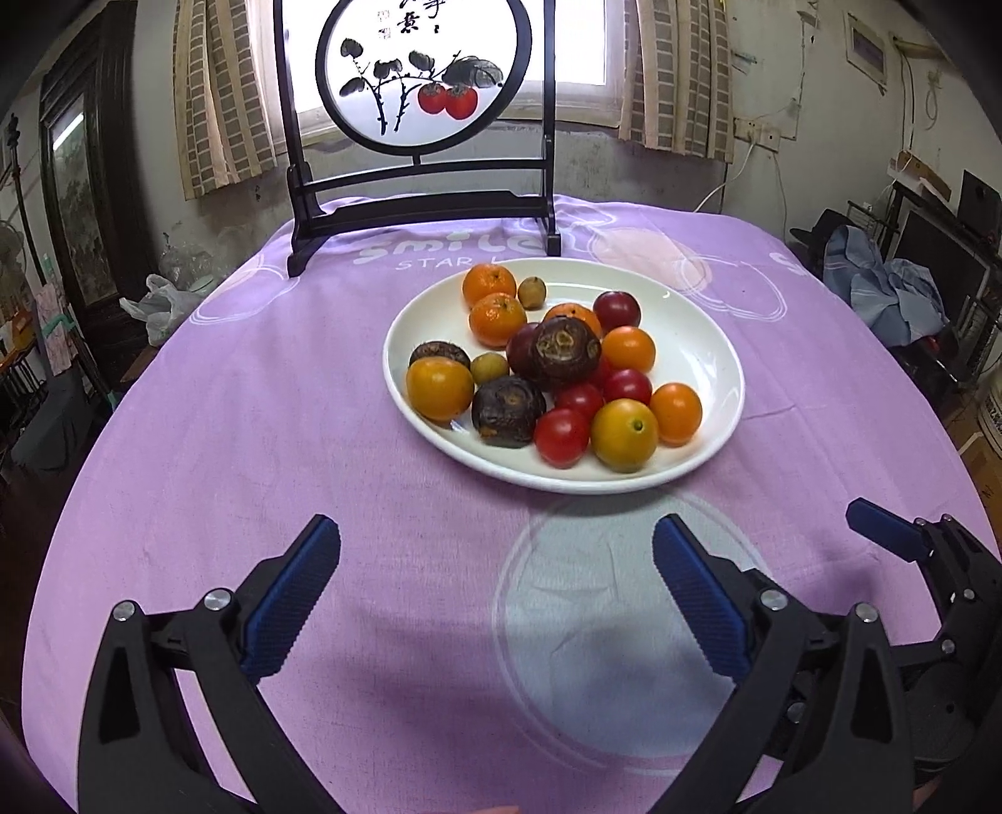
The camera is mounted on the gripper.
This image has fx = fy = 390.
### If the left and right halves of the photo were swapped, would the part of the white oval plate at x=697, y=354 end up in the left half?
yes

### Splitting the photo down the middle, which half would be wrong to throw away if the part of the white oval plate at x=697, y=354 is needed, right or left?
right

